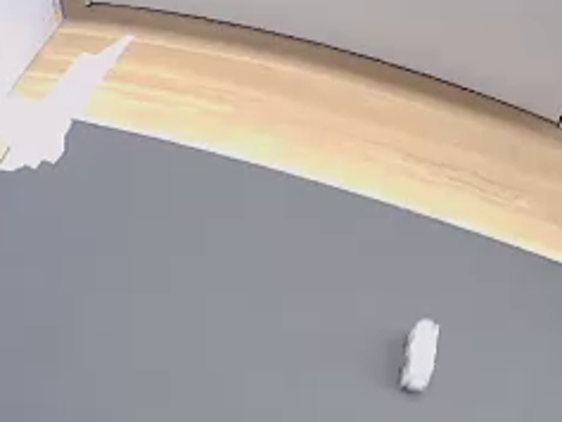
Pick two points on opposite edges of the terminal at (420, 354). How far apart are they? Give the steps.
Physical size ≈ 3.4 cm
Endpoints: (413, 392), (427, 318)
Size in pixels = sqrt((427 - 413)^2 + (392 - 318)^2) = 75 px
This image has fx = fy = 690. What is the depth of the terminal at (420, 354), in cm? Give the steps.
Distance from the camera = focal length * physical size / size in pixels = 690 * 3.4 / 75 = 31.3 cm
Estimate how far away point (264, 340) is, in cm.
31.7
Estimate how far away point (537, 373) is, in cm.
31.5
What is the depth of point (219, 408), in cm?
30.3
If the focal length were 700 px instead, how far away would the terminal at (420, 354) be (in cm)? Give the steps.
Distance from the camera = focal length * physical size / size in pixels = 700 * 3.4 / 75 = 31.7 cm
